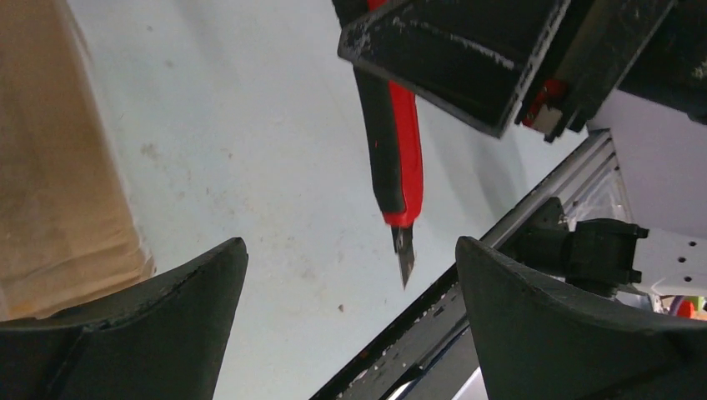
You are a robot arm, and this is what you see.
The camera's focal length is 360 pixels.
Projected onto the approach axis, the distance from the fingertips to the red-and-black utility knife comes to 58 millimetres.
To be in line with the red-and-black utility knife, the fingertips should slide 18 millimetres right.
